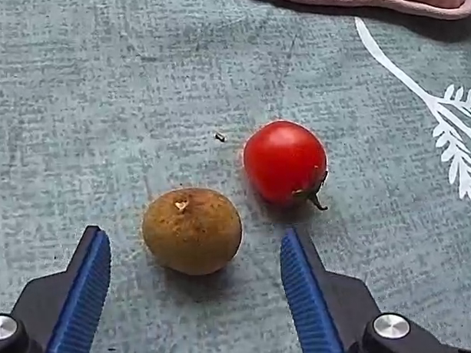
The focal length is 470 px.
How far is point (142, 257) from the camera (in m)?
0.138
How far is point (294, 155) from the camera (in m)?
0.145
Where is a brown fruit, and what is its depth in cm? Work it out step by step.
Pixel: (193, 227)
Edges: (141, 231), (241, 231)
Size in the image = 241 − 141 = 100 px
Real size ≈ 2.8 cm
Distance = focal length × real size ÷ size in the image = 470 × 2.8 ÷ 100 = 13.2 cm
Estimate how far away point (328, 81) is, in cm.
20.1
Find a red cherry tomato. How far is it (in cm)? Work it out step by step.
Pixel: (283, 158)
Edges: (281, 205), (288, 121)
Size in the image = √((288 − 281)² + (205 − 121)²) = 84 px
Real size ≈ 2.7 cm
Distance = focal length × real size ÷ size in the image = 470 × 2.7 ÷ 84 = 15.1 cm
